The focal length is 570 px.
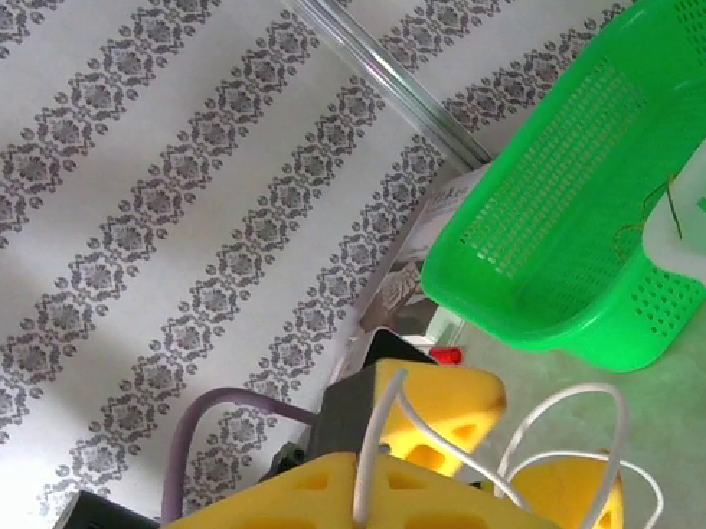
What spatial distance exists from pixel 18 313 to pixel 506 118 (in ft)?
2.260

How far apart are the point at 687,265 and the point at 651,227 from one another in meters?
0.042

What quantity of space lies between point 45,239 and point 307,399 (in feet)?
1.295

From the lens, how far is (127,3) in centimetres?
71.8

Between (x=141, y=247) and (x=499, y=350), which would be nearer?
(x=499, y=350)

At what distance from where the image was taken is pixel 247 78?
783 millimetres

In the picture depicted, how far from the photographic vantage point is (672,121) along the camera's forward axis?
55.0 centimetres

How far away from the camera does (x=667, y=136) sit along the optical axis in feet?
1.776

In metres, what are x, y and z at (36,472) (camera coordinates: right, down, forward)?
(-0.368, 0.242, 0.650)

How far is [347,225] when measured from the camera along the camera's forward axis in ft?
2.751

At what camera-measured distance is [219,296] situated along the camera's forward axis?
0.753m

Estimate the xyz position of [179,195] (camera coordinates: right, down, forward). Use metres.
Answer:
(-0.226, -0.090, 0.737)

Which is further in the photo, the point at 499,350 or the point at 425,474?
the point at 499,350

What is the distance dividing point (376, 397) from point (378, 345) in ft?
0.342

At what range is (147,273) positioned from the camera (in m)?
0.714

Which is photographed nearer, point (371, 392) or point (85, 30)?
point (371, 392)

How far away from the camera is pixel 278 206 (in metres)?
0.795
